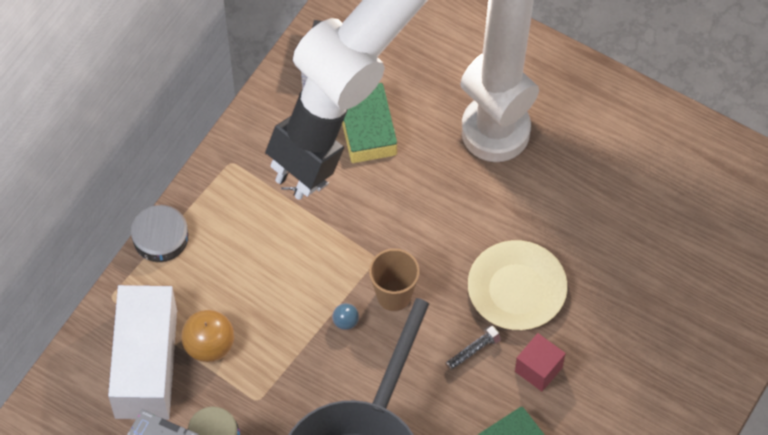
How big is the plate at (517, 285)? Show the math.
Actual size: about 14.7 cm
Edges: (468, 285), (566, 285)
Size in the image = 566 - 468 = 98 px
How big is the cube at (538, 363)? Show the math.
Actual size: about 6.6 cm
Edges: (526, 380), (552, 345)
Size in the image = sqrt((552 - 526)^2 + (380 - 345)^2) = 44 px
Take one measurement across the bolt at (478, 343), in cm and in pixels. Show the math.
Actual size: about 9.2 cm
Edges: (446, 365), (497, 331)
Size in the image = sqrt((497 - 446)^2 + (365 - 331)^2) = 61 px
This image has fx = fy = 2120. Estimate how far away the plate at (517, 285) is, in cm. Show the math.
Depth = focal length * actual size / size in the image = 2120 * 14.7 / 98 = 318.0 cm
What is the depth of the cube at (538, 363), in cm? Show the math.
Depth = focal length * actual size / size in the image = 2120 * 6.6 / 44 = 318.0 cm
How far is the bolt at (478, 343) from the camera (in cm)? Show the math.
Depth = focal length * actual size / size in the image = 2120 * 9.2 / 61 = 319.7 cm
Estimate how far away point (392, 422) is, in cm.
299.8
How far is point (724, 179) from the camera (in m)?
3.283
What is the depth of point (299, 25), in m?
3.416
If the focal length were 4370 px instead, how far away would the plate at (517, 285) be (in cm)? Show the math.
Depth = focal length * actual size / size in the image = 4370 * 14.7 / 98 = 655.5 cm
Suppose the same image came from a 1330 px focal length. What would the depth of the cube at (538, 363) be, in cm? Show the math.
Depth = focal length * actual size / size in the image = 1330 * 6.6 / 44 = 199.5 cm
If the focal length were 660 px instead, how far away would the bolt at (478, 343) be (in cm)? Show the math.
Depth = focal length * actual size / size in the image = 660 * 9.2 / 61 = 99.5 cm
